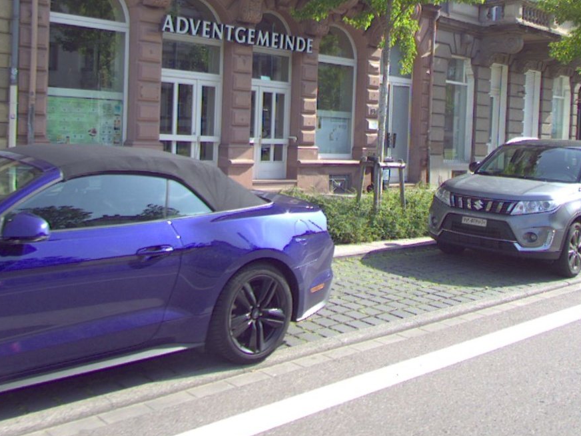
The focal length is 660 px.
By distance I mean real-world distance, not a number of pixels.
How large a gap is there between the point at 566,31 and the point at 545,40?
5.47ft

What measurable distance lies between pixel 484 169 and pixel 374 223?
1.68m

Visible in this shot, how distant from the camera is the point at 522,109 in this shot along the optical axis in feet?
74.8

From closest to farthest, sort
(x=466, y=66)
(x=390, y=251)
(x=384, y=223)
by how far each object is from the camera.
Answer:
(x=390, y=251) < (x=384, y=223) < (x=466, y=66)

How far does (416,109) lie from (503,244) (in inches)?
438

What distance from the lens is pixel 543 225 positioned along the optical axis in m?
7.91

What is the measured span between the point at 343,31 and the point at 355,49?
56 centimetres

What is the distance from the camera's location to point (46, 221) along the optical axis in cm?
339

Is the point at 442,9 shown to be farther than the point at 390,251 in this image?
Yes

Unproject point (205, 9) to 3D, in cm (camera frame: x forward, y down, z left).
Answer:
(1393, -436, 185)

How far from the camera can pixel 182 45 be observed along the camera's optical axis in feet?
48.4

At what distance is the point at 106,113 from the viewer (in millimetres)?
12296

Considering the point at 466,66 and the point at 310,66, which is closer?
the point at 310,66

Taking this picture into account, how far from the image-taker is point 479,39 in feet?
66.2

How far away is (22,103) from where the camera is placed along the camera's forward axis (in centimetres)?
1075

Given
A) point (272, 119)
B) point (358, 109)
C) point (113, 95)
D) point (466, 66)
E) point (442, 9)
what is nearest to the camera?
point (113, 95)

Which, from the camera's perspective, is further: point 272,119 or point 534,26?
point 534,26

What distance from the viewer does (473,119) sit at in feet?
68.0

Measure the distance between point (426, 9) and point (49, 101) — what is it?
11111 mm

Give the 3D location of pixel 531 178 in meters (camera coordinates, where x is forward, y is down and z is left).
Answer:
(8.51, -0.49, -2.99)

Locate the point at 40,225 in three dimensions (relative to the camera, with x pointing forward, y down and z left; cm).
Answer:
(335, 4, 129)

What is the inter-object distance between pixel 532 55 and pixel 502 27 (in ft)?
7.95

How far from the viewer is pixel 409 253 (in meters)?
8.94
